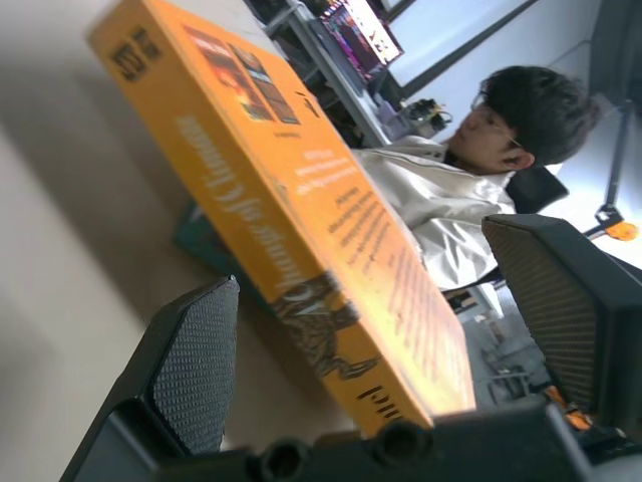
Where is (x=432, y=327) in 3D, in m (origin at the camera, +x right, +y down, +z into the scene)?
(0.063, 0.048, 0.225)

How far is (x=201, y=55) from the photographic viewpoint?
149 mm

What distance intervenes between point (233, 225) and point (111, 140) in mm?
64

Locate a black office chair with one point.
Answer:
(537,188)

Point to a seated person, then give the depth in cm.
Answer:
[441, 202], 82.4 cm

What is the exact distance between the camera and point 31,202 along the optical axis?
0.385 ft

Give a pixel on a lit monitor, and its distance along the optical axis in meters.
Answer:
(359, 35), 1.359 meters

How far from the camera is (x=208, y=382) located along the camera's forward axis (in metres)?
0.079

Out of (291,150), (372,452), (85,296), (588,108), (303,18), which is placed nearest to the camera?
(372,452)

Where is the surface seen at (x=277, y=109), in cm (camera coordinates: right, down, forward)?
(-2.2, -6.6, 19.5)

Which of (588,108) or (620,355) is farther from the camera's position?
(588,108)

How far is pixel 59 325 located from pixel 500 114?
2.919 ft

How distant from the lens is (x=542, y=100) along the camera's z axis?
784mm

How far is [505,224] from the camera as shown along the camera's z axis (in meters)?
0.094

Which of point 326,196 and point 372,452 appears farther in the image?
point 326,196

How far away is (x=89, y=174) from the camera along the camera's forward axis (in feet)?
0.464

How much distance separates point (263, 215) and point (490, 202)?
0.807m

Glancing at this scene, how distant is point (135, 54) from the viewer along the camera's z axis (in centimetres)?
14.0

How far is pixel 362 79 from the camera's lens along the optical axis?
1420 millimetres

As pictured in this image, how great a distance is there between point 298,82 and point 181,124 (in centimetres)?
14.9
